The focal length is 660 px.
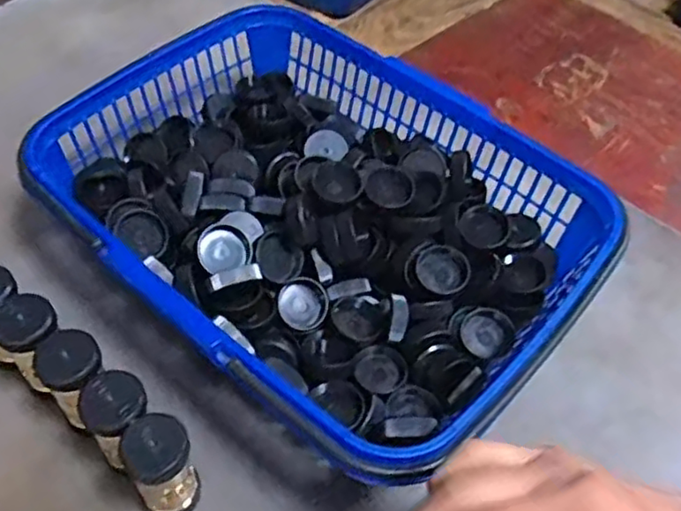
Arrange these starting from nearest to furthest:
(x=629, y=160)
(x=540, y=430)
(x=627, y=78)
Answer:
(x=540, y=430)
(x=629, y=160)
(x=627, y=78)

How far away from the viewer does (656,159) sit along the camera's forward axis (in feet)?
1.976

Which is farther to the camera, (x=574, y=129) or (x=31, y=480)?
(x=574, y=129)

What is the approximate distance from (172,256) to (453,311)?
0.620ft

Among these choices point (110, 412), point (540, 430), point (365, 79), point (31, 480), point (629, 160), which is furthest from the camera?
point (629, 160)

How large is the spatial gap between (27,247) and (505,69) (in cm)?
47.2

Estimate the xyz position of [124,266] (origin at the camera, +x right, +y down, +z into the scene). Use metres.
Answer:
(-0.126, 0.007, 0.384)

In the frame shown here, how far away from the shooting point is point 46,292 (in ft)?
1.543

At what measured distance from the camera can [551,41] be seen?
70.1 centimetres

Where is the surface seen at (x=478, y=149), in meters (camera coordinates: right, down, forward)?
(0.100, -0.077, 0.488)

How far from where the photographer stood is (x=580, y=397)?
1.505 feet

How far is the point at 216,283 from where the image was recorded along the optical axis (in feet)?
1.299

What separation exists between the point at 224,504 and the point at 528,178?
0.980 feet

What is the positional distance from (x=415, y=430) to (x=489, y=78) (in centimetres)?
40.9

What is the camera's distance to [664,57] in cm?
70.9

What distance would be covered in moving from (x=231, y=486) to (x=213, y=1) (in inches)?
20.31

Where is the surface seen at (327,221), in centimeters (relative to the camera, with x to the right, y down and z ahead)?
(-0.9, -2.3, 44.3)

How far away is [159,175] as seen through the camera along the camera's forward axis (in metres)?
0.467

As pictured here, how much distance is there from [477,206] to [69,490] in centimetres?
32.1

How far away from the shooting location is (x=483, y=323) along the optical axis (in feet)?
1.445

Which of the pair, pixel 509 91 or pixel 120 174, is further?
pixel 509 91

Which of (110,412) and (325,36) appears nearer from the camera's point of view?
(110,412)

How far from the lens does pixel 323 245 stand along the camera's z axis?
0.444 m
